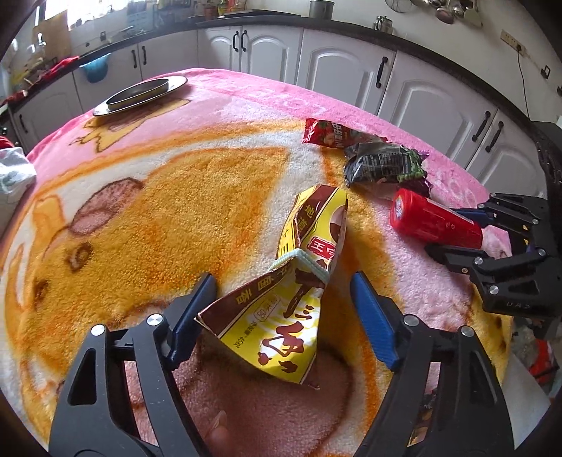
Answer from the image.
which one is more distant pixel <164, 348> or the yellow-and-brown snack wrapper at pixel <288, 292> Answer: yellow-and-brown snack wrapper at pixel <288, 292>
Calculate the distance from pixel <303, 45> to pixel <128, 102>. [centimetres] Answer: 77.0
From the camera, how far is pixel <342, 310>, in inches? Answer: 4.4
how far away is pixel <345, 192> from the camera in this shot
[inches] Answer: 5.4
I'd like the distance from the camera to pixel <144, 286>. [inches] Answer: 4.2
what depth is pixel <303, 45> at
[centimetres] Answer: 67.1
